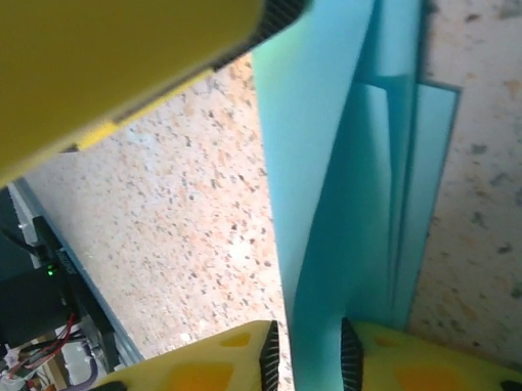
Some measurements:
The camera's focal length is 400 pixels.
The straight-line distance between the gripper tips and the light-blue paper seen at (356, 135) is 4.9 cm.
